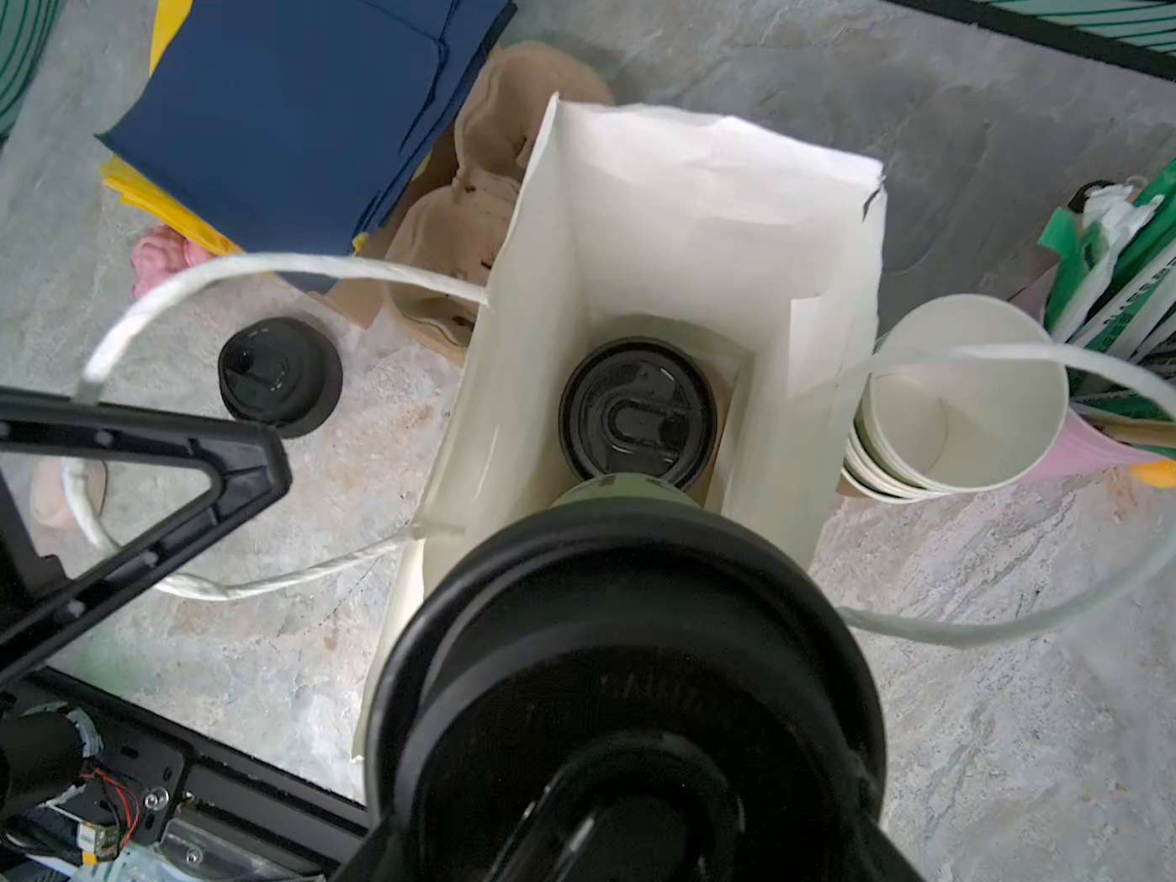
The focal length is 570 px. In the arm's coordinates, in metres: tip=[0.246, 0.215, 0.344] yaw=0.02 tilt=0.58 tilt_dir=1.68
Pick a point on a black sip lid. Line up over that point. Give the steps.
Black sip lid: at (620, 700)
Going straight down, the gripper lands at: (616, 821)
Gap right in the image ≈ 0.001 m
Gap up in the image ≈ 0.023 m
Image right, in the arm's axes = (cos(yaw), sin(yaw)) = (cos(0.02), sin(0.02)) = (1.000, 0.020)
Image up, in the arm's axes = (-sin(yaw), cos(yaw)) = (-0.020, 1.000)
Move = gap right · image right + gap up · image up = 0.001 · (1.000, 0.020) + 0.023 · (-0.020, 1.000) = (0.001, 0.023) m
Goal = tip + move = (0.246, 0.215) + (0.001, 0.023) = (0.247, 0.238) m
Distance to move = √(0.001² + 0.023²) = 0.023 m
Lined up before moving (within 0.02 m)? 0.023 ≥ 0.02, so no
